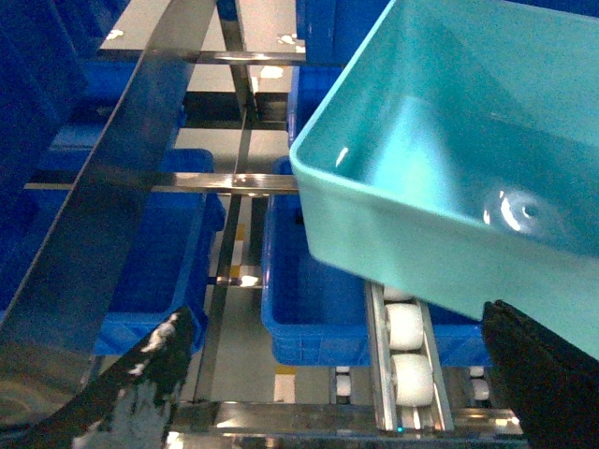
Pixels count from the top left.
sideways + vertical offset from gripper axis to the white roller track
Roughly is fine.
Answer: 6 cm to the right, 11 cm down
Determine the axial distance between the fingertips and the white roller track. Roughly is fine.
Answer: 10 cm
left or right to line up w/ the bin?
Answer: right
